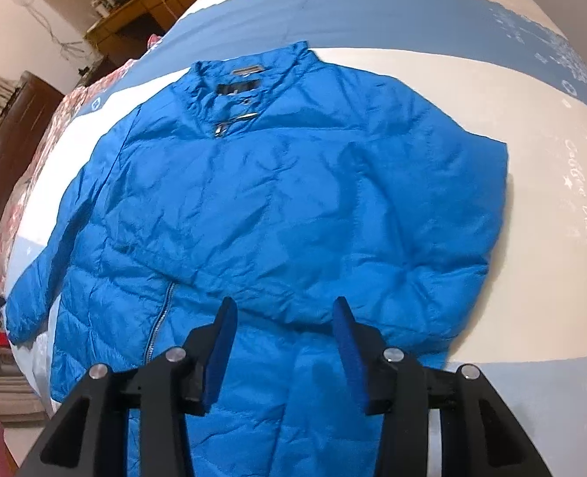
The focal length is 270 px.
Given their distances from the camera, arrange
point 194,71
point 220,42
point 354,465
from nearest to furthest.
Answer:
point 354,465
point 194,71
point 220,42

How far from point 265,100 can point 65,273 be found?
14.45 inches

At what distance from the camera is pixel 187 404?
0.061 meters

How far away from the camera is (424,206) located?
6.58 inches

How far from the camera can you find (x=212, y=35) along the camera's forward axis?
14.54 inches

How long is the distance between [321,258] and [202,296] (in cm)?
10.0

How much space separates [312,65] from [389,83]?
0.295ft

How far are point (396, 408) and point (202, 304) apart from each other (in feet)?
0.592

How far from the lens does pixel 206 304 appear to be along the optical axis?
0.203 meters

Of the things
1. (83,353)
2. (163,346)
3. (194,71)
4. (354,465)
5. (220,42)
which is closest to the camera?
(354,465)

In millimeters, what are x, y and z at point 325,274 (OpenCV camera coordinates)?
(22, 25, 182)

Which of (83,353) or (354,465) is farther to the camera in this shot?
(83,353)

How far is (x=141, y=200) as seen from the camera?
0.253 m

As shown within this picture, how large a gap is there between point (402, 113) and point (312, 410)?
0.255 meters

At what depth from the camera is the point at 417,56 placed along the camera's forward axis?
246 mm

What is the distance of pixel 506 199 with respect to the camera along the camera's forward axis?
0.594 ft

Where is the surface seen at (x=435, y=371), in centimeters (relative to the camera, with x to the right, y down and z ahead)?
(4.8, 4.4, 7.3)

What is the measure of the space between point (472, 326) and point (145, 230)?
0.304m

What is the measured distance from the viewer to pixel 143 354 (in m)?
0.199

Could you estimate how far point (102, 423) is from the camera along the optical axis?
0.140ft

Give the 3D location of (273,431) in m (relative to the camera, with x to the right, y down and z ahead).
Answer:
(-0.013, 0.142, 0.159)

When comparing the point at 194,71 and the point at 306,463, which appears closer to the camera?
the point at 306,463
